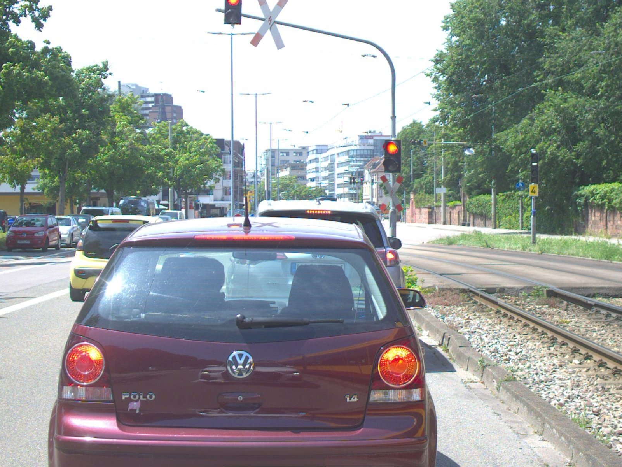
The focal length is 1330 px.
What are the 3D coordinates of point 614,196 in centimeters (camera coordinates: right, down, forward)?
(1420, -170, 6232)

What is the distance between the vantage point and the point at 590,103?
6720 centimetres

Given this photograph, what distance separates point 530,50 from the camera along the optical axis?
77.3m

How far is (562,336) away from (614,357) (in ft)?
9.25

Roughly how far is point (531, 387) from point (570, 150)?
57.4 meters

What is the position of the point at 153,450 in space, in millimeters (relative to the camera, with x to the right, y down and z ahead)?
(-620, 848, 5240)

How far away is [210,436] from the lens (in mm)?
5168

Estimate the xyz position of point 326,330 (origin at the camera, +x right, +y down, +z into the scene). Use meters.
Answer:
(0.07, 0.47, 6.47)

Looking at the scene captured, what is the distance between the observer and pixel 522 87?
7382 centimetres

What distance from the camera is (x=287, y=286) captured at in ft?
17.2

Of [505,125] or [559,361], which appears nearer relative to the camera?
[559,361]

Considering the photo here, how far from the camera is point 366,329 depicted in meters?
6.25

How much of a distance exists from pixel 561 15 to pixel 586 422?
6525cm

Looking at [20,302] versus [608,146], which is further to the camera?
[608,146]

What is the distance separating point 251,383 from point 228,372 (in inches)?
5.2

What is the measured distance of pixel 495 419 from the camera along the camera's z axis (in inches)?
393

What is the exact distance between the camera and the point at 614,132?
65.8m

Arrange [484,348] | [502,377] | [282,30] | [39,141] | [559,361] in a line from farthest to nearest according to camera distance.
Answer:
[39,141] > [282,30] > [484,348] > [559,361] > [502,377]

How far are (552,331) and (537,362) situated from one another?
3.10 m

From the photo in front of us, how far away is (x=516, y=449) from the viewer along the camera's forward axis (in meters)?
8.78

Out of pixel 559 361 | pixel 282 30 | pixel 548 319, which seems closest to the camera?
pixel 559 361

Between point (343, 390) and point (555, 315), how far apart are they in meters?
15.1

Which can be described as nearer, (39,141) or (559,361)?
(559,361)
